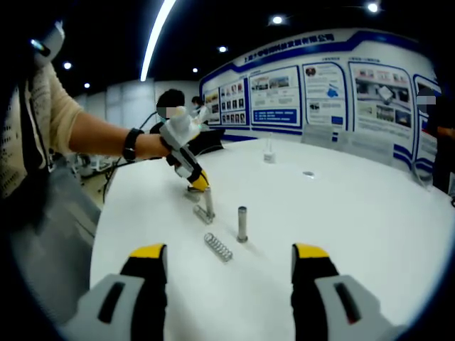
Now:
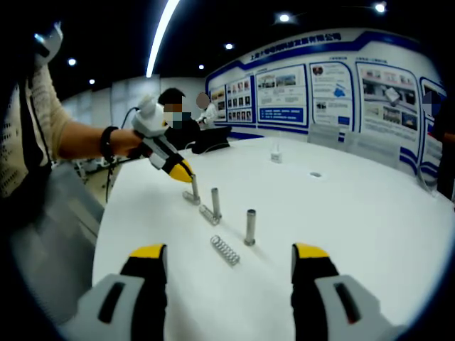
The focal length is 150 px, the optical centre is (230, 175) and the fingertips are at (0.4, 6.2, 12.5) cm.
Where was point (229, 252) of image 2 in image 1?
[222, 249]
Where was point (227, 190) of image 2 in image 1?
[221, 189]
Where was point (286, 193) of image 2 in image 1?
[279, 192]
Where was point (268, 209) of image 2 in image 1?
[261, 207]
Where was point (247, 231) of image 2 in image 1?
[239, 228]
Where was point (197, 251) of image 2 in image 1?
[192, 249]
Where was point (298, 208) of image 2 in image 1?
[291, 206]
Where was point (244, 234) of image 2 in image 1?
[237, 231]
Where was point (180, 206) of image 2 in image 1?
[175, 206]
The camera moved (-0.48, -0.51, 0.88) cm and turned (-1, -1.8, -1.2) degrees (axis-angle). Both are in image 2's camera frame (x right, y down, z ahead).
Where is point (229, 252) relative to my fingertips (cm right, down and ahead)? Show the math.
Match in image 1: (222, 249)
Lens distortion: small
Corrected for the turn = (222, 249) rotated by (1, 1.8, 1.2) degrees = (225, 246)
Shift in y = 246 - 252 = -6 px, too small to triangulate
Depth by eye ≈ 17.7 cm
Right of the camera ≈ 0.0 cm
Down from the camera ≈ 10.1 cm
From the fingertips = (right, down, depth) - fingertips = (0.0, 10.1, 17.7) - (0.4, 6.2, 12.5) = (-0.4, 3.9, 5.2) cm
Would closing now pinch that exact spot? no
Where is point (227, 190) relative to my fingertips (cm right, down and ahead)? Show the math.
Match in image 1: (221, 189)
Lens distortion: small
Corrected for the turn = (221, 189) rotated by (1, 1.8, 1.2) degrees = (225, 186)
Shift in y = 186 - 190 = -4 px, too small to triangulate
Depth by eye ≈ 36.3 cm
Right of the camera ≈ -0.5 cm
Down from the camera ≈ 3.5 cm
From the fingertips = (right, down, depth) - fingertips = (-0.5, 3.5, 36.3) - (0.4, 6.2, 12.5) = (-0.9, -2.7, 23.8) cm
Would closing now pinch that exact spot? no
